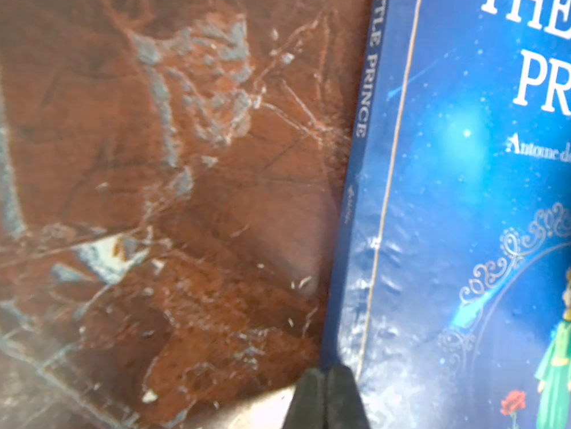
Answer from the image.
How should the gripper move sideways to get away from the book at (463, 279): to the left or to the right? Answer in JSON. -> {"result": "left"}
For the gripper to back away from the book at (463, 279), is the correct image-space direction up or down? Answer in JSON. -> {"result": "down"}
